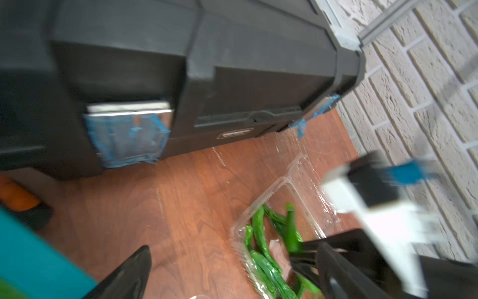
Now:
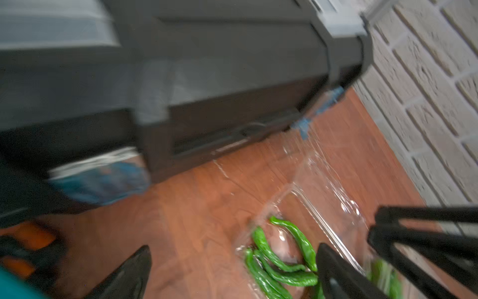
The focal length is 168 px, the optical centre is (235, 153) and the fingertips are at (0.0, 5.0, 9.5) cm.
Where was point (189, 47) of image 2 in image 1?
[238, 16]
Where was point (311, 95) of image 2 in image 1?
[314, 96]
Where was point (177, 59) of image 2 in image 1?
[230, 22]
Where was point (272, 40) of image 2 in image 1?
[299, 33]
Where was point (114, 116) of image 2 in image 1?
[166, 63]
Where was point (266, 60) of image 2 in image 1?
[293, 49]
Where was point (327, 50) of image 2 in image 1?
[336, 55]
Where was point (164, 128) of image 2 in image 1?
[207, 87]
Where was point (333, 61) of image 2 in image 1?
[339, 67]
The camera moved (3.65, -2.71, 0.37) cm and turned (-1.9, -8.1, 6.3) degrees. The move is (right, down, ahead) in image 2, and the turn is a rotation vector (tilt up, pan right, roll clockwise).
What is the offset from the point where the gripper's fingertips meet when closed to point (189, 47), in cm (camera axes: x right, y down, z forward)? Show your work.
Match in image 1: (238, 16)
Lens distortion: small
With the camera's turn undone = (238, 16) rotated by (1.9, 8.1, -6.3) degrees = (246, 5)
Shift in x = 246 - 189 = 57 px
Pixels from centre = 246 - 235 = 11 px
Depth = (focal length * move right - pixels from centre * move ahead) / shift = (168 * 3.65 - 11 * 0.37) / 57 = (613.2 - 4.07) / 57 = 609.13 / 57 = 10.7 cm
Right of the camera ≈ -3.0 cm
Down from the camera ≈ -6.3 cm
Offset = (right, down, depth) - fingertips = (-3.0, -6.3, 10.7) - (0.0, 5.0, 9.5) = (-3.0, -11.3, 1.2) cm
If I closed now, would that point be between the fingertips? no
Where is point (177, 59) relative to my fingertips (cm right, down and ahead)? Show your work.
Match in image 1: (230, 22)
Lens distortion: small
With the camera's turn undone = (230, 22) rotated by (1.9, 8.1, -6.3) degrees = (239, 13)
Shift in x = 239 - 177 = 62 px
Pixels from centre = 239 - 235 = 4 px
Depth = (focal length * move right - pixels from centre * move ahead) / shift = (168 * 3.65 - 4 * 0.37) / 62 = (613.2 - 1.48) / 62 = 611.72 / 62 = 9.9 cm
Right of the camera ≈ -3.4 cm
Down from the camera ≈ -5.1 cm
Offset = (right, down, depth) - fingertips = (-3.4, -5.1, 9.9) - (0.0, 5.0, 9.5) = (-3.4, -10.1, 0.4) cm
If I closed now, would that point be between the fingertips? no
